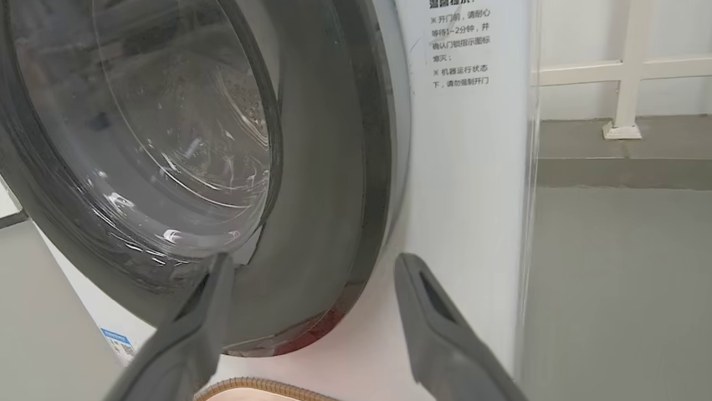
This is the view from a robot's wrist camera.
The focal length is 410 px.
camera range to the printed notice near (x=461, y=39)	23.6 cm
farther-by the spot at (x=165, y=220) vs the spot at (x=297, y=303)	10.3 cm
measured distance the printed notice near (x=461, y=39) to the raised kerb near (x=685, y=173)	99.6 cm
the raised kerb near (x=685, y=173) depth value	98.2 cm
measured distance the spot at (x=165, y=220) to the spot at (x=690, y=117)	130.2 cm
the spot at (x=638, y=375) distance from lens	59.6 cm
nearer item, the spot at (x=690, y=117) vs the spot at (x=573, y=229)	the spot at (x=573, y=229)
